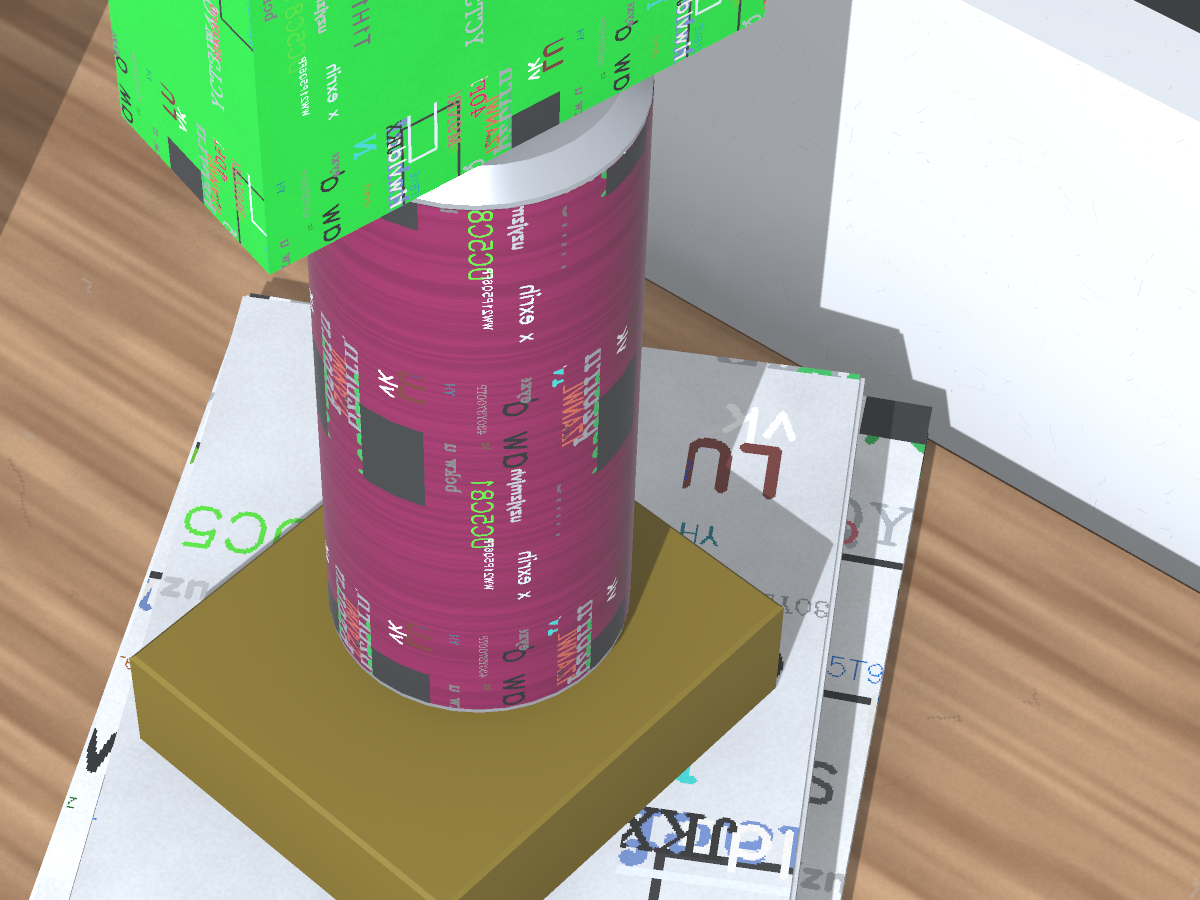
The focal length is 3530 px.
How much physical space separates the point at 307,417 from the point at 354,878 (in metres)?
0.12

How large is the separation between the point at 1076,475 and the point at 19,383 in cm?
22.0

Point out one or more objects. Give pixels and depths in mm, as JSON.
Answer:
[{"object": "can", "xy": [488, 416], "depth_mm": 544}]

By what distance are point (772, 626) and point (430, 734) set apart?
6.6 centimetres

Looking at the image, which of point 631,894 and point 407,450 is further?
point 631,894

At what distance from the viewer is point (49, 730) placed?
0.68 metres

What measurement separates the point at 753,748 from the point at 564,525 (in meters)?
0.09

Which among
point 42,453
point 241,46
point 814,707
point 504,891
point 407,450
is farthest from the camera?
point 42,453

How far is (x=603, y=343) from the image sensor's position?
54.4cm

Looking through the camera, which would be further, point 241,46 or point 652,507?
point 652,507

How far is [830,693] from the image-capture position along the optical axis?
0.68 metres

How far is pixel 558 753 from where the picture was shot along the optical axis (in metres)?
0.60

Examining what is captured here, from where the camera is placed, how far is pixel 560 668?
1.975 ft

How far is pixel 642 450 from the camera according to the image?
682 mm

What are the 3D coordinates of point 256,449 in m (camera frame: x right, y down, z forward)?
(-0.066, 0.000, 0.680)

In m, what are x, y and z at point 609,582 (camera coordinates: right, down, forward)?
(0.002, 0.022, 0.597)

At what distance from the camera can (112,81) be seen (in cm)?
79.0

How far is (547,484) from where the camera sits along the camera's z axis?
0.56m
